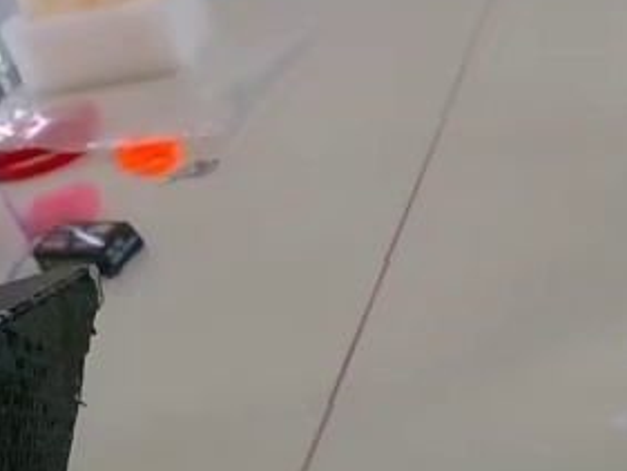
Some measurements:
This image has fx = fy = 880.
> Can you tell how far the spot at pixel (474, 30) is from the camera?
53.6 centimetres
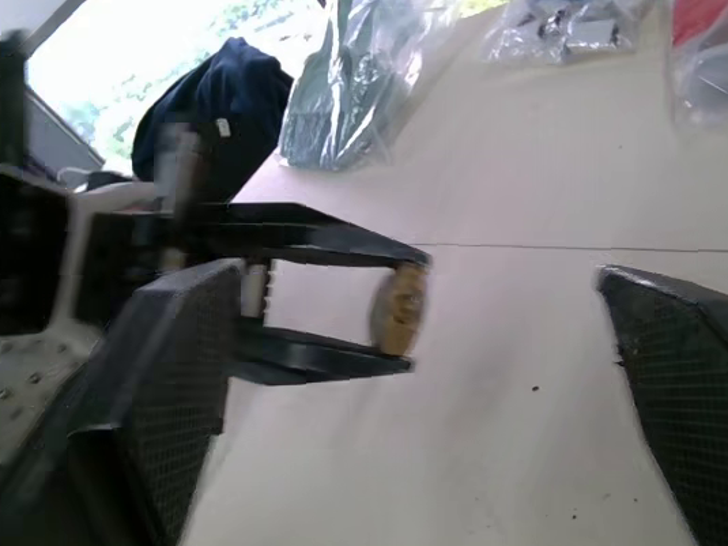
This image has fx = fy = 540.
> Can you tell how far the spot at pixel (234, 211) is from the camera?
16.3 centimetres
